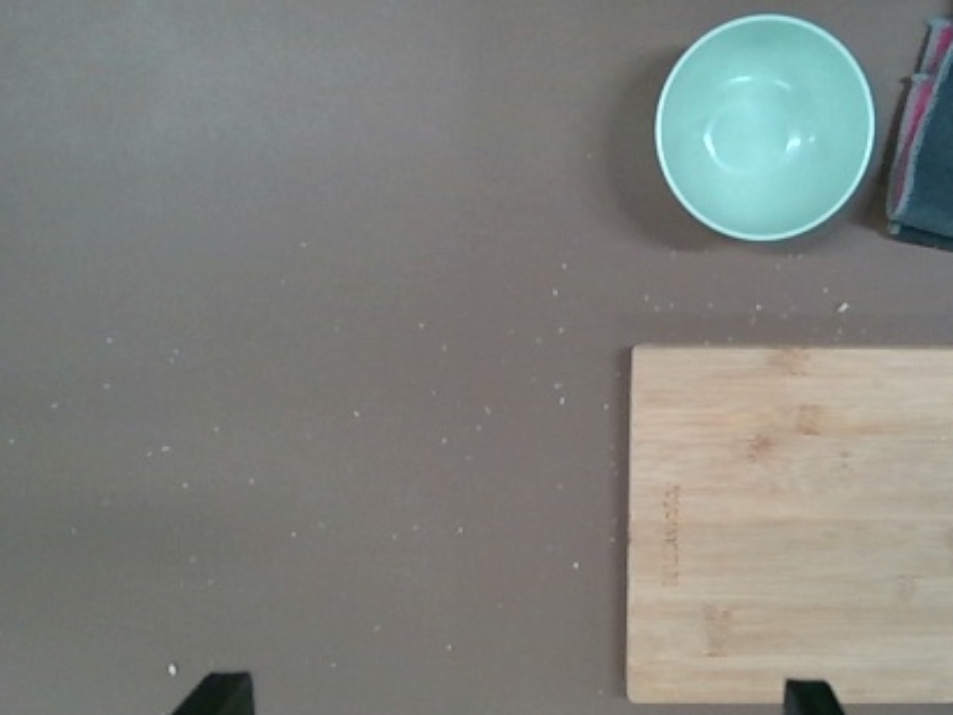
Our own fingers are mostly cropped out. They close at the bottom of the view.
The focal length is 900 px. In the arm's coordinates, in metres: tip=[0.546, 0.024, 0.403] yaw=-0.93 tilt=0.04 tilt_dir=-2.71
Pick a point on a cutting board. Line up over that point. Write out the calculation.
Cutting board: pixel (808, 484)
Spot straight below the gripper: (567, 371)
Error right in the picture ≈ 0.151 m
Error up in the picture ≈ -0.072 m
Picture right, in the arm's axes = (cos(yaw), sin(yaw)) = (cos(-0.93), sin(-0.93)) = (0.598, -0.802)
Picture up, in the arm's axes = (-sin(yaw), cos(yaw)) = (0.802, 0.598)
Move = error right · picture right + error up · picture up = 0.151 · (0.598, -0.802) + (-0.072) · (0.802, 0.598) = (0.033, -0.164) m
Goal = tip + move = (0.546, 0.024) + (0.033, -0.164) = (0.579, -0.140) m
Length of the move = √(0.033² + (-0.164)²) = 0.167 m
Lined up before the move (within 0.02 m)? 0.167 ≥ 0.02, so no
